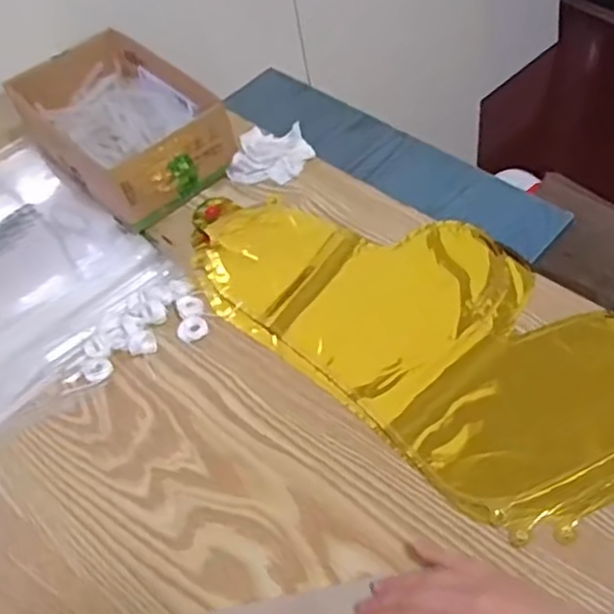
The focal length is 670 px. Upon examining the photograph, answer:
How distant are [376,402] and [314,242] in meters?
0.18

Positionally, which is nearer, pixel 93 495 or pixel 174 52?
pixel 93 495

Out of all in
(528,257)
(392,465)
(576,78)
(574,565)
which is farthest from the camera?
(576,78)

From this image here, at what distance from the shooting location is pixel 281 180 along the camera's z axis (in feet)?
2.18

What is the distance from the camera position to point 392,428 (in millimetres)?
483

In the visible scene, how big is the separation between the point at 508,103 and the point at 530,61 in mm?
142

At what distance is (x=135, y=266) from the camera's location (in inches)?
24.60

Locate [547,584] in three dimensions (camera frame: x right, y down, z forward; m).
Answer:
(0.153, 0.176, 0.392)

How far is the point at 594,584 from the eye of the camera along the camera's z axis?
1.272 ft

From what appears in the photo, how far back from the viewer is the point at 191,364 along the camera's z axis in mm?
552

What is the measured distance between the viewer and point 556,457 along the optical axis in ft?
1.45

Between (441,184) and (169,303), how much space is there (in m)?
0.28

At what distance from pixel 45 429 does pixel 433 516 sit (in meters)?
0.30

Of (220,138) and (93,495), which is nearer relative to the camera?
(93,495)

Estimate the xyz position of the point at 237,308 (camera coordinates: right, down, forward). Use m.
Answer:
(-0.054, 0.004, 0.580)

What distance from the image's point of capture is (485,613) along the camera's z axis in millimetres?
345

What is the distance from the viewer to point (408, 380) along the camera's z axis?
50.3cm

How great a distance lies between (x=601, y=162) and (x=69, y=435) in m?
1.99

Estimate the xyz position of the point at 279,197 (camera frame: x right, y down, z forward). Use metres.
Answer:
(-0.020, -0.098, 0.650)

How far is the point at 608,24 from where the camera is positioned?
2059mm

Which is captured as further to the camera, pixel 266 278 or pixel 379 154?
pixel 379 154

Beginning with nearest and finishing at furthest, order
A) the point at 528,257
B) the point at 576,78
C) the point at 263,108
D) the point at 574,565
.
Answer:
1. the point at 574,565
2. the point at 528,257
3. the point at 263,108
4. the point at 576,78

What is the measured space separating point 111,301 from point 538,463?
14.77 inches
